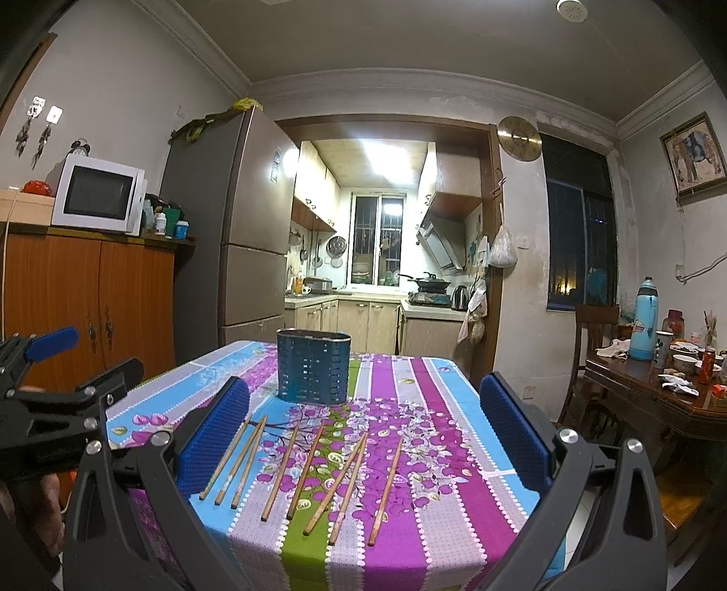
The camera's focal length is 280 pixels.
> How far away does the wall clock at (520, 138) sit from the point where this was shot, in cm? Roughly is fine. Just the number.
147
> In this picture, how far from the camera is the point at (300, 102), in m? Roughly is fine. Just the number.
1.65
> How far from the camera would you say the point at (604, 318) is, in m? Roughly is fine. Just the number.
1.43
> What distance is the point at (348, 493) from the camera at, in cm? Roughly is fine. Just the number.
28
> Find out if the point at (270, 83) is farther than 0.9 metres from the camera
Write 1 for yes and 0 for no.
1
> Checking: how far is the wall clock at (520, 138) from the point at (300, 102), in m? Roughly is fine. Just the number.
1.61
